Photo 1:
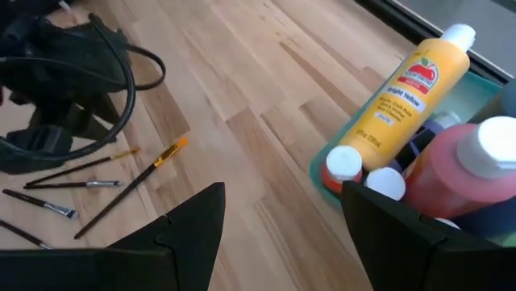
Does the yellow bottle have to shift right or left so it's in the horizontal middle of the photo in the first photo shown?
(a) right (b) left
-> b
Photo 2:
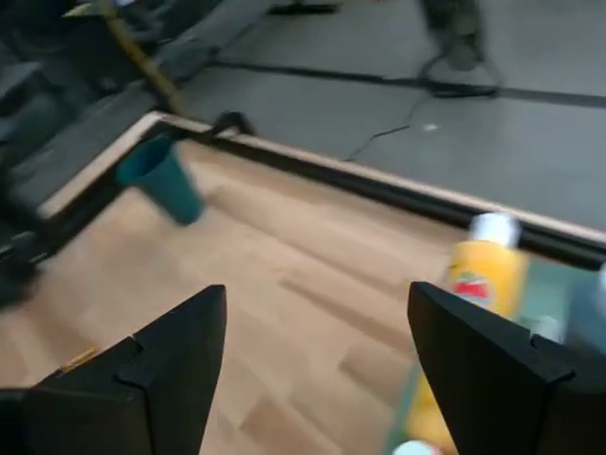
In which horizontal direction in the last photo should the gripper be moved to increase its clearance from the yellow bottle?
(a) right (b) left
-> b
